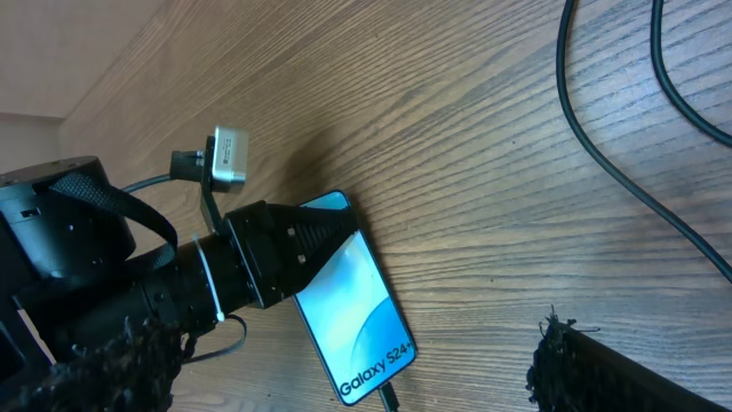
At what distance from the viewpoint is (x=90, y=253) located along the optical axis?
197mm

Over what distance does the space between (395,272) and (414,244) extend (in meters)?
0.033

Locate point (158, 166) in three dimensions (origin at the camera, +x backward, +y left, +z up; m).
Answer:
(-0.552, 0.305, 0.056)

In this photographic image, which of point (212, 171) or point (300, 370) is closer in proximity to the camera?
point (212, 171)

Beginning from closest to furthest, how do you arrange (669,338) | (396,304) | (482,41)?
(669,338), (482,41), (396,304)

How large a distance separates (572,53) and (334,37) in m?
0.198

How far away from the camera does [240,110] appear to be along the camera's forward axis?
42.4 centimetres

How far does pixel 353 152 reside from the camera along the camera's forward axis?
336 mm

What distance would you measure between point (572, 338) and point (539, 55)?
0.703ft

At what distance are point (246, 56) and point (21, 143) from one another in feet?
2.216

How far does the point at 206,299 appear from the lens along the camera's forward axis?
9.28 inches

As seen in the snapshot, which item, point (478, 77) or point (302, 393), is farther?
point (302, 393)

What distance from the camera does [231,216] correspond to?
240 mm

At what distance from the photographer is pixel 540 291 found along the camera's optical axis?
255 mm

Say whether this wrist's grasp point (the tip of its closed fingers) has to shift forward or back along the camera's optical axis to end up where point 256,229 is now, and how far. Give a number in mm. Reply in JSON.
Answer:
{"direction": "forward", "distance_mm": 151}

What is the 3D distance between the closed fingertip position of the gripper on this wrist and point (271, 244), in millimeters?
166

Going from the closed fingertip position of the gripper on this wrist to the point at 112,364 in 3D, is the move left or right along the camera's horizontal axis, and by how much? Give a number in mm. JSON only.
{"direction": "left", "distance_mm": 47}

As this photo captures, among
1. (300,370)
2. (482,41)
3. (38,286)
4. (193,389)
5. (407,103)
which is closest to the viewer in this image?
(38,286)

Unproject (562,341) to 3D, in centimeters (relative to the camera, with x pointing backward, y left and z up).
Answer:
(-8.5, -4.6, -3.2)

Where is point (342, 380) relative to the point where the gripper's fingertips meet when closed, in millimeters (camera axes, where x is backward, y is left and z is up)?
(-200, 16, -106)

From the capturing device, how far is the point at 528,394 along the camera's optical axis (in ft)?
0.871

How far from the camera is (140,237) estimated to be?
2.017 ft

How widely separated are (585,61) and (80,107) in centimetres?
84.6

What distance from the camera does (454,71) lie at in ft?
0.901

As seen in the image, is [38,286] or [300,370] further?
[300,370]

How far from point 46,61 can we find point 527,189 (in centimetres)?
72.4

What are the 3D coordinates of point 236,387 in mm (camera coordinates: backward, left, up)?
(-486, 166, -241)
